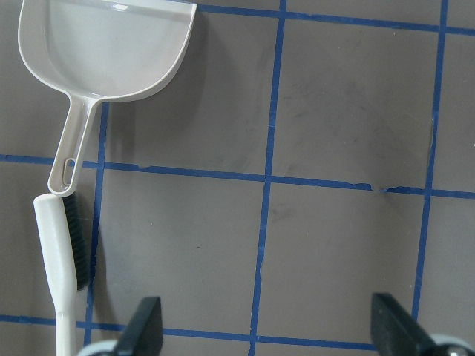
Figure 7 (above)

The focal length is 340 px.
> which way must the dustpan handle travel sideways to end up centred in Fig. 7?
Right.
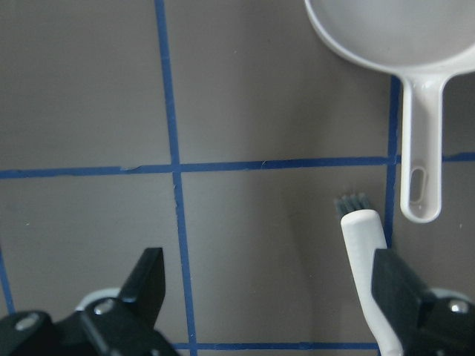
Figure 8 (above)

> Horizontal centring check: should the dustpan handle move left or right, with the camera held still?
Left.
